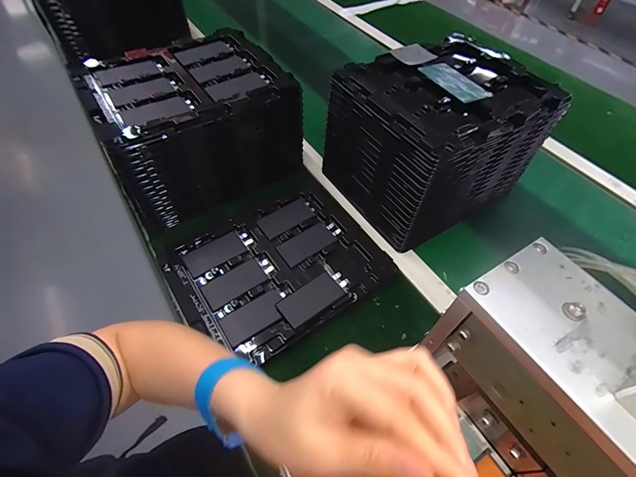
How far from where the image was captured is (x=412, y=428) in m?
0.168

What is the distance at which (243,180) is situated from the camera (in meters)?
0.564

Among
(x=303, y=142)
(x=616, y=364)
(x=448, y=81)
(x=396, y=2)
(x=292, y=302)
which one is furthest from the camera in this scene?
(x=396, y=2)

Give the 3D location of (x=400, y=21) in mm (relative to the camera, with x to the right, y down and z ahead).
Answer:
(280, -733, 1163)

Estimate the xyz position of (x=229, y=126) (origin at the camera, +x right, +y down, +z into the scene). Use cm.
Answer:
(-12.5, -15.9, 48.9)

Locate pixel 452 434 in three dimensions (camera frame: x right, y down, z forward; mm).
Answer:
(67, 98, 172)

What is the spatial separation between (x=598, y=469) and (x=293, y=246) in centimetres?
38.8

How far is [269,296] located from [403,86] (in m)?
0.345

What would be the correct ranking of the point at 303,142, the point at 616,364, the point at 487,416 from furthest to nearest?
the point at 303,142 > the point at 487,416 > the point at 616,364

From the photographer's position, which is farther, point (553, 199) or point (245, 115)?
point (553, 199)

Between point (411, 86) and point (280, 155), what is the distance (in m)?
0.224

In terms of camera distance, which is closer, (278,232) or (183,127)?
(183,127)

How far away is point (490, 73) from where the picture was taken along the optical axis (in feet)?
1.774

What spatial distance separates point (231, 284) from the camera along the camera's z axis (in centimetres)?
46.4

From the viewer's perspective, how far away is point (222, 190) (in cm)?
55.5

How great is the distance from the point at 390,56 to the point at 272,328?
0.431 metres

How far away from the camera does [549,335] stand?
202mm

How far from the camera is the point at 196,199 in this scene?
53.8 cm

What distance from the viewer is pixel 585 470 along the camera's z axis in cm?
20.2

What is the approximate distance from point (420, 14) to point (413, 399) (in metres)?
1.347

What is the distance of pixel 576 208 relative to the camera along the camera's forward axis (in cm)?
60.7

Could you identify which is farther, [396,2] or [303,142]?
[396,2]

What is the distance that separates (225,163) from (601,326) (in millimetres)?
476
